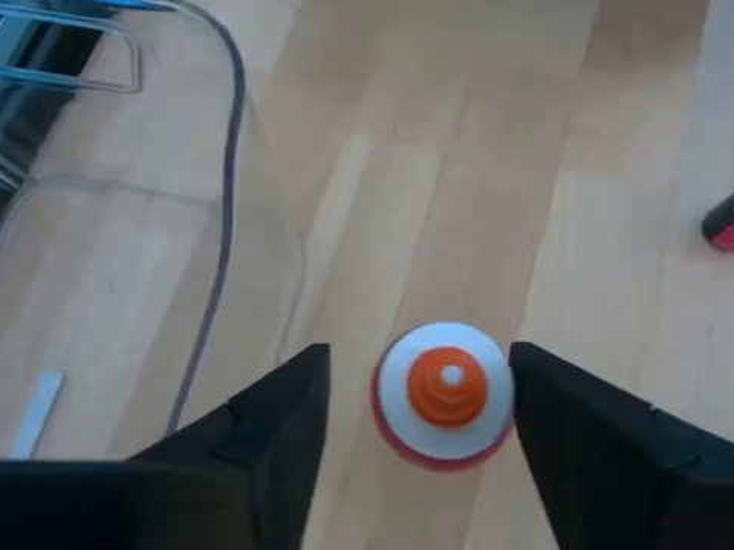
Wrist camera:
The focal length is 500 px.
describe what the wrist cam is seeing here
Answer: Looking down at a light wood surface, with two black gripper fingers on either side of a round object that has a white top, a raised center and a reddish rim. A dark cable runs down the left side, near some clear material and metal wire at the top left. A dark and red item pokes in at the right edge, and a pale strip lies at the lower left.
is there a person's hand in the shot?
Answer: No, no hand visible.
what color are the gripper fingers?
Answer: The gripper fingers are black.
Guess how far the point at pixel (444, 393) is from the lens. Measure in cm. A rough figure will do. Just the number.
Answer: 9
